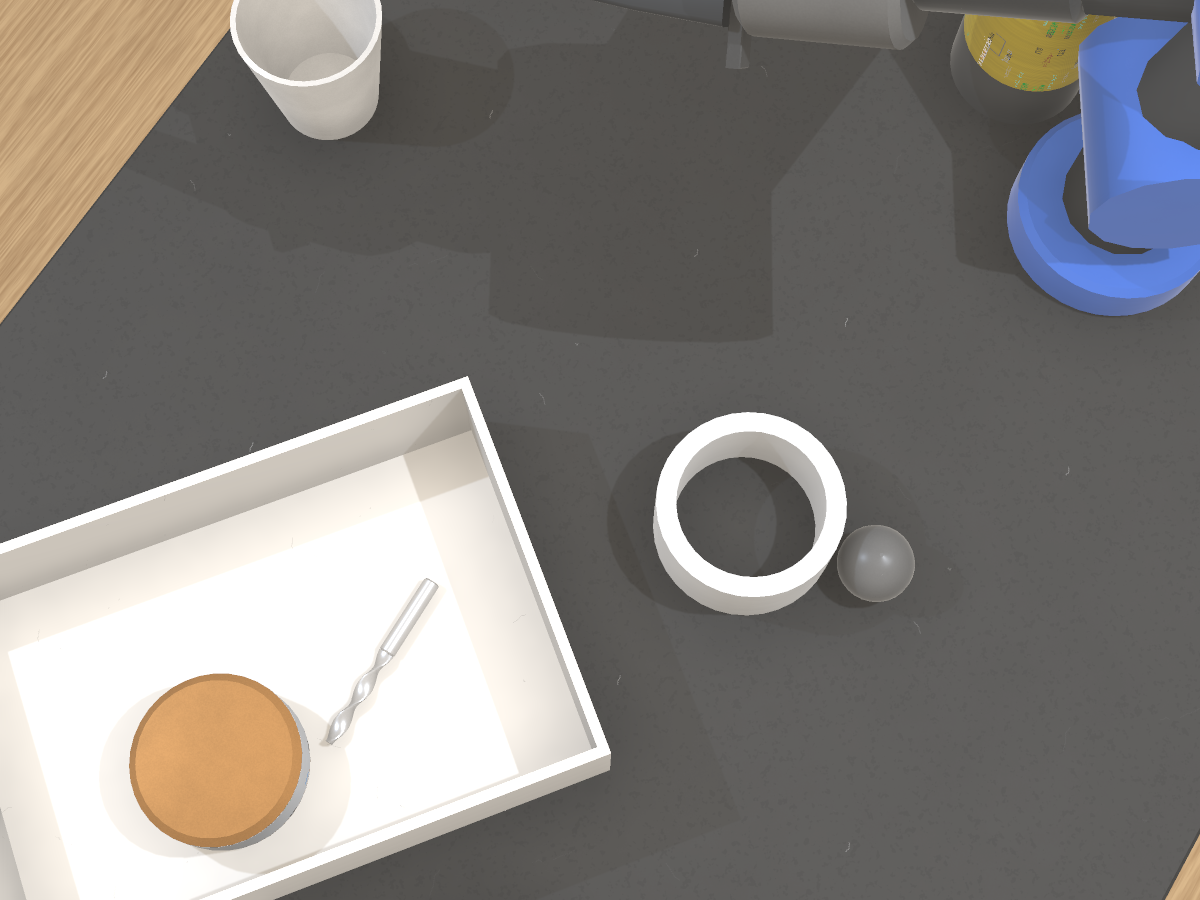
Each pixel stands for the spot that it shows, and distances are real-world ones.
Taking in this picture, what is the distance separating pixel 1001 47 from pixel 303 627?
1.571 ft

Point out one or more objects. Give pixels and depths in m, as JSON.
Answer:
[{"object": "ball", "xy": [875, 563], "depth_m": 0.898}, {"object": "cup", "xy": [311, 55], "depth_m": 1.015}]

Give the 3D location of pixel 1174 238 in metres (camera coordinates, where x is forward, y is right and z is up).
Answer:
(0.894, 0.289, 0.106)

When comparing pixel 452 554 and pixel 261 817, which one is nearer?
pixel 261 817

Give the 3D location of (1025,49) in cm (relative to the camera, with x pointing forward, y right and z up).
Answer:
(93.3, 22.3, 21.0)

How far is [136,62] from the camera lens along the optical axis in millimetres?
1920

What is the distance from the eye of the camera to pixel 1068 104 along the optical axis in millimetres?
1012

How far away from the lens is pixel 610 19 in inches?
40.45

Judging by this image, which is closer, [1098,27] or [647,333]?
[1098,27]

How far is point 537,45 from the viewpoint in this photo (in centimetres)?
102.3

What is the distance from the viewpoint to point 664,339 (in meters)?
0.973

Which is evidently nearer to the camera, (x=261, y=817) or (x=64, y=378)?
(x=261, y=817)

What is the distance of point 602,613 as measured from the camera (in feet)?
3.054

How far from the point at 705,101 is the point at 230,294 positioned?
28.9 cm

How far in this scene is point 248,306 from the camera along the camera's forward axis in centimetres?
97.8

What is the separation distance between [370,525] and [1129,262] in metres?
0.428

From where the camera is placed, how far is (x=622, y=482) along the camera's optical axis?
951mm

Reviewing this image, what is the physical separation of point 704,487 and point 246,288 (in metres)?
0.275
